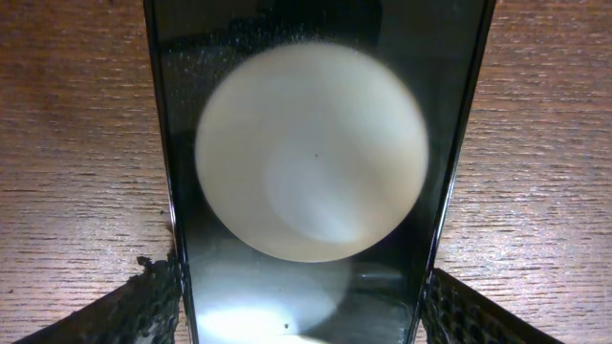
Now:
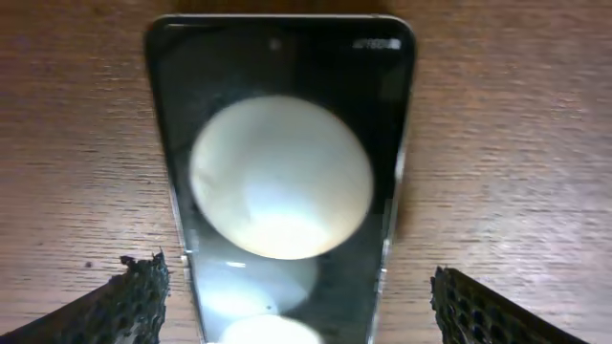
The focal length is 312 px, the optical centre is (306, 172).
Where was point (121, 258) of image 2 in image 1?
hidden
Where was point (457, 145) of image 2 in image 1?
[525, 164]
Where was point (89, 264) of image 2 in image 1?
hidden
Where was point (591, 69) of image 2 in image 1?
out of view
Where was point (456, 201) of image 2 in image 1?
[519, 226]
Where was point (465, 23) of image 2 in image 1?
[544, 27]
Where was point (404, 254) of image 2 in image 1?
hidden
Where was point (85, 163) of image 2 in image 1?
[79, 188]
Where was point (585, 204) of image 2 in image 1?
out of view
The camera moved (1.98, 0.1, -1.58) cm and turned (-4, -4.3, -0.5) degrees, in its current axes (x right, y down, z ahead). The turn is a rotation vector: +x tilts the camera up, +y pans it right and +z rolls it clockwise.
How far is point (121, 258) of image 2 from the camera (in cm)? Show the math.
Match in image 1: hidden, so can't triangulate
Depth by eye ≈ 12.5 cm
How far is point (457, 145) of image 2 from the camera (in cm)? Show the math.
Match in image 1: (525, 164)
Lens distortion: small
With the camera's turn undone = (525, 164) rotated by (4, 4.3, 0.5) degrees = (563, 143)
Shift in x = 563 - 457 = 106 px
Pixels from centre = 563 - 306 = 257 px
Depth = (focal length * move right - pixels from centre * move ahead) / shift = (312 * 1.98 - 257 * (-1.58)) / 106 = (617.76 - (-406.06)) / 106 = 1023.82 / 106 = 9.7 cm
